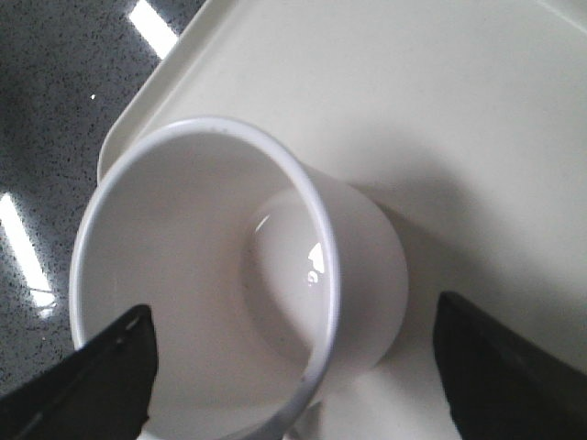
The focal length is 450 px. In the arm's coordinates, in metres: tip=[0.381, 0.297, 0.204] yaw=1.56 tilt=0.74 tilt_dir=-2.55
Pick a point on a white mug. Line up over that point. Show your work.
White mug: pixel (268, 268)
Spot straight below the gripper: (385, 325)
Offset right in the image ≈ -0.055 m
Offset up in the image ≈ 0.026 m
Image right, in the arm's axes = (cos(yaw), sin(yaw)) = (cos(1.56), sin(1.56)) = (0.011, 1.000)
Image up, in the arm's axes = (-sin(yaw), cos(yaw)) = (-1.000, 0.011)
Move = offset right × image right + offset up × image up = -0.055 × (0.011, 1.000) + 0.026 × (-1.000, 0.011) = (-0.027, -0.055) m
Goal = tip + move = (0.381, 0.297) + (-0.027, -0.055) = (0.354, 0.242) m
Length of the move = √((-0.027)² + (-0.055)²) = 0.061 m
Lined up before the move (within 0.02 m)? 0.061 ≥ 0.02, so no
